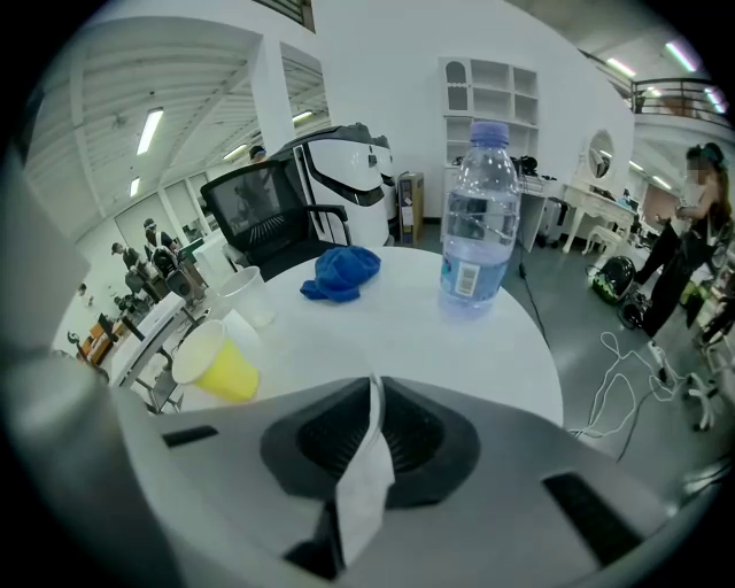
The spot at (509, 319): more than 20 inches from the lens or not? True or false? False.
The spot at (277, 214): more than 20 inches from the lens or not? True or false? True.
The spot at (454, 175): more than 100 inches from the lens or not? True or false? False.
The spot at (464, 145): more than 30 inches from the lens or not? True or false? True.
